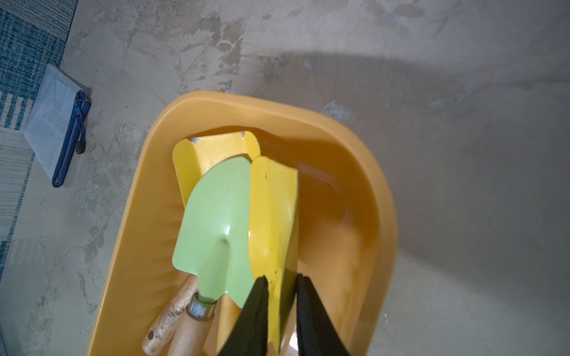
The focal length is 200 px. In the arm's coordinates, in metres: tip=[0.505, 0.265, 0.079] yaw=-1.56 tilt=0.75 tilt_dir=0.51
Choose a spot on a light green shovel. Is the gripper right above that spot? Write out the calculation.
Light green shovel: pixel (216, 222)
Spot straight below the gripper: (282, 290)
Error right in the picture ≈ -0.065 m
Error up in the picture ≈ 0.028 m
Picture right, in the arm's axes = (cos(yaw), sin(yaw)) = (cos(-1.56), sin(-1.56)) = (0.011, -1.000)
Picture up, in the arm's axes = (-sin(yaw), cos(yaw)) = (1.000, 0.011)
Move = error right · picture right + error up · picture up = -0.065 · (0.011, -1.000) + 0.028 · (1.000, 0.011) = (0.027, 0.065) m
Goal = tip + move = (0.505, 0.265) + (0.027, 0.065) = (0.532, 0.330) m
Distance to move = √(0.027² + 0.065²) = 0.070 m
Lined up (within 0.02 m)? 0.070 ≥ 0.02, so no
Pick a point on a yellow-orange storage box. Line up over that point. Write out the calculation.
Yellow-orange storage box: pixel (278, 107)
Spot straight below the gripper: (282, 290)
Error right in the picture ≈ 0.002 m
Error up in the picture ≈ 0.081 m
Picture right, in the arm's axes = (cos(yaw), sin(yaw)) = (cos(-1.56), sin(-1.56)) = (0.011, -1.000)
Picture up, in the arm's axes = (-sin(yaw), cos(yaw)) = (1.000, 0.011)
Move = error right · picture right + error up · picture up = 0.002 · (0.011, -1.000) + 0.081 · (1.000, 0.011) = (0.081, -0.001) m
Goal = tip + move = (0.505, 0.265) + (0.081, -0.001) = (0.586, 0.264) m
Distance to move = √(0.081² + (-0.001)²) = 0.081 m
Lined up before the move (within 0.02 m)? 0.081 ≥ 0.02, so no
